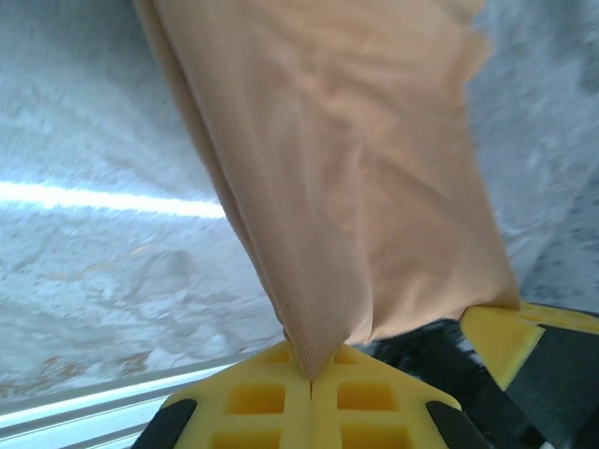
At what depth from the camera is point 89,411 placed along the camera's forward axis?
8.20 inches

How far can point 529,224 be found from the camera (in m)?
0.48

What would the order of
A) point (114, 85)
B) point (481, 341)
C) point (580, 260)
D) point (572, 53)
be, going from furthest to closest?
point (580, 260)
point (572, 53)
point (481, 341)
point (114, 85)

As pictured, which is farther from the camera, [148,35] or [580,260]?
[580,260]

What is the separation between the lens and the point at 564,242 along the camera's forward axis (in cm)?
60.7

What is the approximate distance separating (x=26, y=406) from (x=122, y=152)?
142 mm

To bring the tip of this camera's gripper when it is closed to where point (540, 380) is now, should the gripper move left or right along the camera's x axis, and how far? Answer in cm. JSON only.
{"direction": "right", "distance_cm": 10.4}

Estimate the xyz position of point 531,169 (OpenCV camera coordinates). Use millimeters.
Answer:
(251, -61, 403)

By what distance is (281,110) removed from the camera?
0.17m

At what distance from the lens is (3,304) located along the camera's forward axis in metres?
0.15

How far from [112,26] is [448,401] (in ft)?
0.51

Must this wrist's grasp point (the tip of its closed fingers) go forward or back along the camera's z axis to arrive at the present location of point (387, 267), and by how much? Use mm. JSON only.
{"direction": "forward", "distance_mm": 108}

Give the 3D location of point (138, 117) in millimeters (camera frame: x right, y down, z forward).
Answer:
(-68, -44, 150)

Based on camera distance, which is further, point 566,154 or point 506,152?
point 566,154

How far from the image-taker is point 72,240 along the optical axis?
15.9 cm

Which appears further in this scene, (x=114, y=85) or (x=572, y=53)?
(x=572, y=53)

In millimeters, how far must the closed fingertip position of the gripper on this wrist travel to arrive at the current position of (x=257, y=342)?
186

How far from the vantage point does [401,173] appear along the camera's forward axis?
0.706ft

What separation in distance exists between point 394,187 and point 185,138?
0.387ft

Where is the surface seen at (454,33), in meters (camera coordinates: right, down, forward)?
(0.094, -0.121, 0.228)

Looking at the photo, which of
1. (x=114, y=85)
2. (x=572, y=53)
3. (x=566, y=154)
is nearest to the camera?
(x=114, y=85)

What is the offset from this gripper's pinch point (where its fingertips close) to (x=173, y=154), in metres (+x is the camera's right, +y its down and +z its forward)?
(-0.061, -0.067, 0.073)

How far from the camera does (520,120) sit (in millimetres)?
337

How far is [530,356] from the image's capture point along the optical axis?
0.16 m

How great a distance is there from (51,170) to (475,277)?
205 millimetres

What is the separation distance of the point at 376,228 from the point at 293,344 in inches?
5.53

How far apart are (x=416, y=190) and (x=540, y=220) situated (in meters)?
0.39
